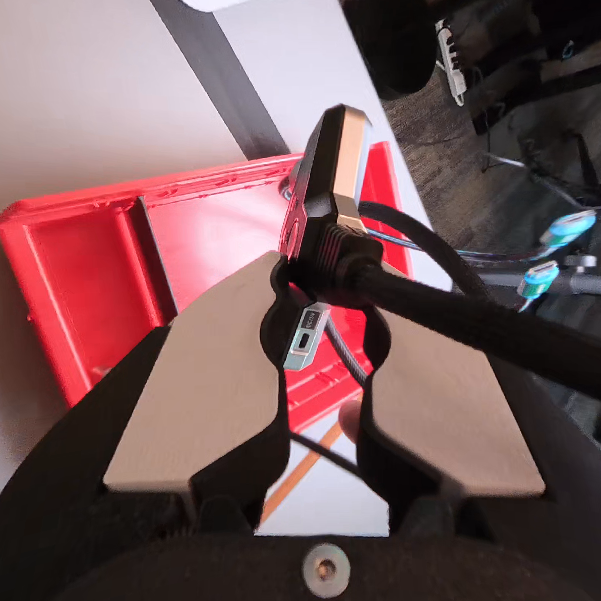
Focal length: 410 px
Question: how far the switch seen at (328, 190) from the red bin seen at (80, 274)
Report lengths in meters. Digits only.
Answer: 0.276

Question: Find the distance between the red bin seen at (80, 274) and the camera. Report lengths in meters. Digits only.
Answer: 0.333

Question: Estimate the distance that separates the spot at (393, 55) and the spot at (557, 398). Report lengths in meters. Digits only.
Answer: 2.064

